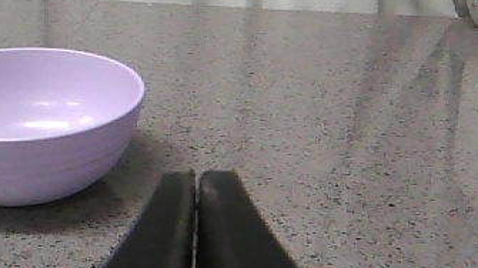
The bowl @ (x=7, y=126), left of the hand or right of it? In the photo, the bowl @ (x=7, y=126) is found to the left of the gripper.
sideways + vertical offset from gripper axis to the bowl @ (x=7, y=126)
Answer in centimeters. The in-plane displacement from the gripper axis to the bowl @ (x=7, y=126) amounts to 11.4 centimeters to the left and 13.1 centimeters down.
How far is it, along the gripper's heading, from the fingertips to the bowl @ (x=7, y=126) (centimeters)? The bowl @ (x=7, y=126) lies ahead of the gripper tips, along the gripper axis, by 28.9 centimeters.
